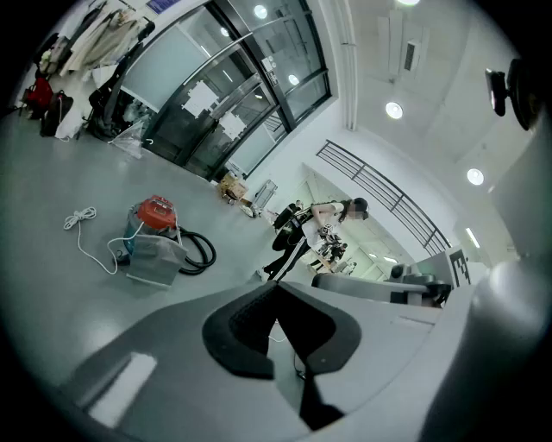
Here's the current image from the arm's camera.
Depth estimate for the point at (x=360, y=164), please.
Answer: about 369 cm
Depth estimate for the vacuum cleaner seen at (x=153, y=240), please.
Answer: about 48 cm
Depth estimate for the point at (x=183, y=230), please.
Answer: about 115 cm
Depth estimate for the point at (x=259, y=150), please.
Answer: about 331 cm
Depth estimate for the point at (x=166, y=187), please.
Answer: about 144 cm
Depth estimate for the point at (x=385, y=230), please.
Answer: about 314 cm
From where this photo was taken, how far away is the point at (x=334, y=115)?
Answer: about 352 cm
